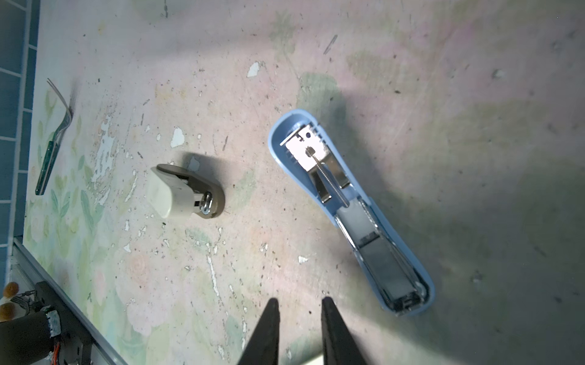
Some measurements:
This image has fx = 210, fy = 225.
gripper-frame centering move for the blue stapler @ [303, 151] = 5 mm to the right, 58 mm up
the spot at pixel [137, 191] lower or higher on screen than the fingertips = higher
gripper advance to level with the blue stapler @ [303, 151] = 39 mm
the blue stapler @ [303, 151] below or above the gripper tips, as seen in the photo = above
